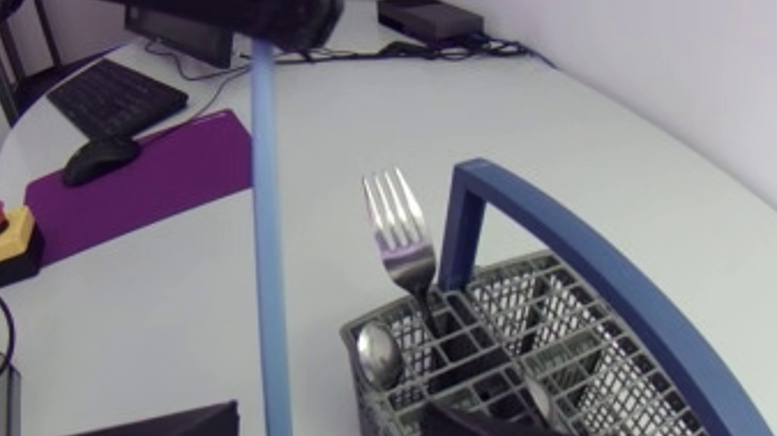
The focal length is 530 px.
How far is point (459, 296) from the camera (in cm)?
29.0
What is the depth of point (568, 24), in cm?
75.9
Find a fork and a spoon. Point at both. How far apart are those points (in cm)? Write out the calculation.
Fork: pixel (400, 234), depth ≈ 26.6 cm
Spoon: pixel (381, 361), depth ≈ 25.2 cm
Offset across the image ≈ 6.4 cm
Depth offset = 26.6 − 25.2 = 1.4 cm
Total distance = √(offset across the image² + depth offset²) = √(6.4² + 1.4²) = 6.6 cm
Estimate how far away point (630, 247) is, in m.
0.479
